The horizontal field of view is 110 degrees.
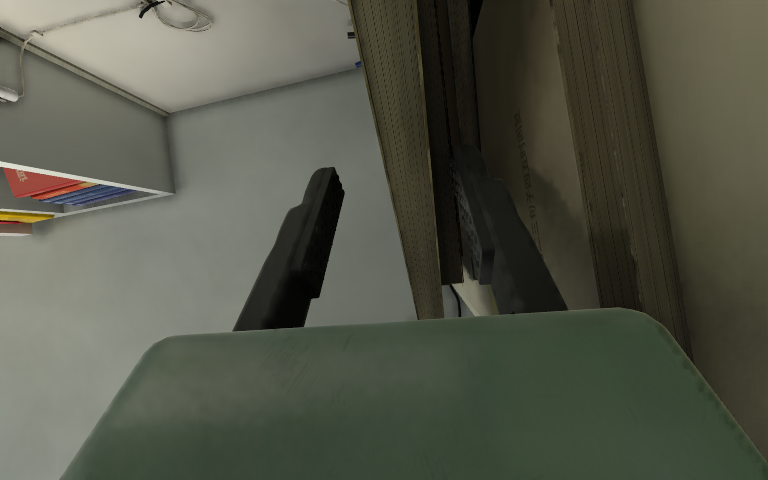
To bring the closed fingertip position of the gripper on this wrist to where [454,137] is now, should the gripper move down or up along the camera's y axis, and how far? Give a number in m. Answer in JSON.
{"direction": "up", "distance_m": 0.029}

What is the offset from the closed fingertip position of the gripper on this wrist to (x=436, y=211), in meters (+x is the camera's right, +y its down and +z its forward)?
(0.029, 0.019, 0.046)

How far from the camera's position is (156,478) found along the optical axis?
3.5cm

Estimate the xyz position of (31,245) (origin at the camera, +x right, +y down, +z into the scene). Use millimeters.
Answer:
(-1106, 17, 846)

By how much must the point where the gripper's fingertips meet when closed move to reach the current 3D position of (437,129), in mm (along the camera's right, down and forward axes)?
(27, -27, 29)

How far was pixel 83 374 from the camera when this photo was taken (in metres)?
0.823

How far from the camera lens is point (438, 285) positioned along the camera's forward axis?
5.60 inches

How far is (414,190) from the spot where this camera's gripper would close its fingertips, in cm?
3.5

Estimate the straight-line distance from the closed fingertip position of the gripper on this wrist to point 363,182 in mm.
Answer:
595

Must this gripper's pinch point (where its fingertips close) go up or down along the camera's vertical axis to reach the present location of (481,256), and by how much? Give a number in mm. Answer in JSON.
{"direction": "down", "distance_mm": 42}

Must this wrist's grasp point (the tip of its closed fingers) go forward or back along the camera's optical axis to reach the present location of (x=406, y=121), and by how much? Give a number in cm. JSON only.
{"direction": "back", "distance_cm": 4.6}

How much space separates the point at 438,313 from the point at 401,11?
0.141 metres

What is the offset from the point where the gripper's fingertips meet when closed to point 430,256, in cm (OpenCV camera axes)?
(1.7, 4.5, -0.3)

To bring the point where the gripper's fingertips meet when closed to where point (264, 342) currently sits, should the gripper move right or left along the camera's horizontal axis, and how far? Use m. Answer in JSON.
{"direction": "left", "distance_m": 0.025}

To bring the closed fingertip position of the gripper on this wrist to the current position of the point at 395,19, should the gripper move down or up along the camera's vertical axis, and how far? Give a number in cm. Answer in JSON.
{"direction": "up", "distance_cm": 1.7}

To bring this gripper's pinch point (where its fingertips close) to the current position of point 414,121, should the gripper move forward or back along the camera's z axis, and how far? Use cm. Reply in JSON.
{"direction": "back", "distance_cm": 4.6}

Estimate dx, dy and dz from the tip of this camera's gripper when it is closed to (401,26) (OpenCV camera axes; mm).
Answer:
(0, -16, -62)

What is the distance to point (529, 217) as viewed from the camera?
0.354 feet
